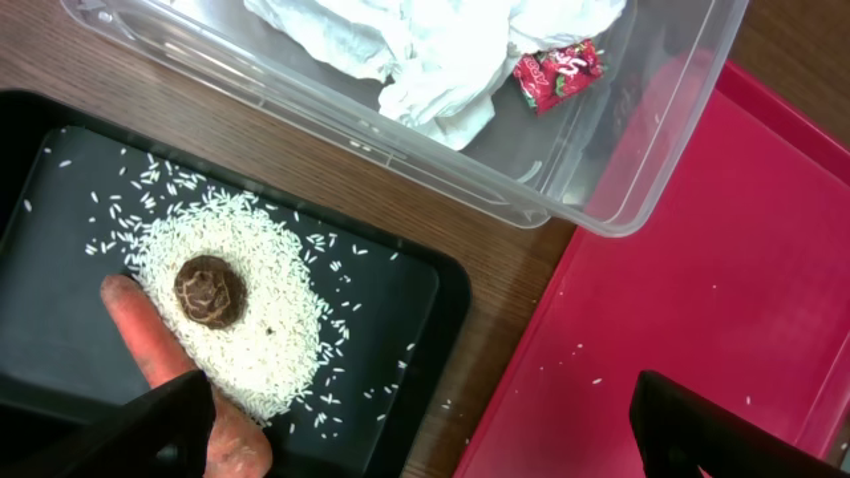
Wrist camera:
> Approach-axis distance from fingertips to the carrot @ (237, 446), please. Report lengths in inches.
3.8 in.
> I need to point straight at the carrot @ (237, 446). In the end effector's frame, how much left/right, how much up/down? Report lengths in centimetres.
10.7 cm to the left, 14.1 cm down.
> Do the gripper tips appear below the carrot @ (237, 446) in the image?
No.
